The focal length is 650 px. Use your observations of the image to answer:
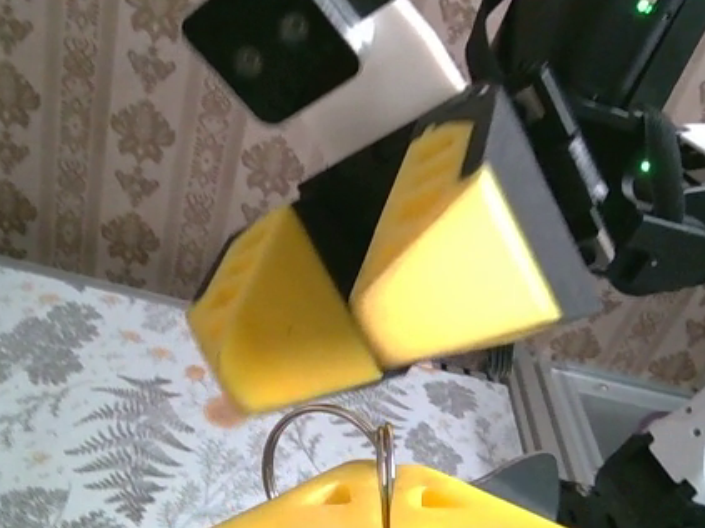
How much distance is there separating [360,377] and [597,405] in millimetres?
700

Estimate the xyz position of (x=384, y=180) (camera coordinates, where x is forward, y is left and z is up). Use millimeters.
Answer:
(192, -10, 25)

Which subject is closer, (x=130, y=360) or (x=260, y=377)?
(x=260, y=377)

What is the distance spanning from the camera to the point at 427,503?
0.261 ft

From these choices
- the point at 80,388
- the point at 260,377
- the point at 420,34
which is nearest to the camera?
the point at 260,377

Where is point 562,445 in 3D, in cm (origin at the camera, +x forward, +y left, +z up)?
(69.1, -22.6, -19.5)

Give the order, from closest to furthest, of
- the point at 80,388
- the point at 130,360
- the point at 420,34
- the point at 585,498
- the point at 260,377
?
1. the point at 260,377
2. the point at 420,34
3. the point at 585,498
4. the point at 80,388
5. the point at 130,360

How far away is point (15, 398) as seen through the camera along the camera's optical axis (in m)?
0.560

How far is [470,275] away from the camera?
4.72 inches

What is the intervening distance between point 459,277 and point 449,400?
614mm

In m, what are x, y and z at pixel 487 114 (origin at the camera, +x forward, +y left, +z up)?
(0.146, -0.031, 0.034)

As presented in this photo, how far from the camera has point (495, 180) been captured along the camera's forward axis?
12.5cm

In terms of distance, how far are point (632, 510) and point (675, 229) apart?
317 millimetres

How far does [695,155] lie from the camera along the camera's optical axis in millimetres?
296

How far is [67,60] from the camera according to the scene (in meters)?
0.659

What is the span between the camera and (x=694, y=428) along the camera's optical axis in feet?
1.511

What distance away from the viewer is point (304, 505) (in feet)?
0.254

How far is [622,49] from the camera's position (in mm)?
222

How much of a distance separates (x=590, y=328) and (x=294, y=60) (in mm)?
712

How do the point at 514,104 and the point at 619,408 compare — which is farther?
the point at 619,408

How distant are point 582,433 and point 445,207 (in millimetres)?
672

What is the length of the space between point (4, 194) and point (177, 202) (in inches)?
7.74

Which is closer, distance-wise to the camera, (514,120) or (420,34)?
(514,120)
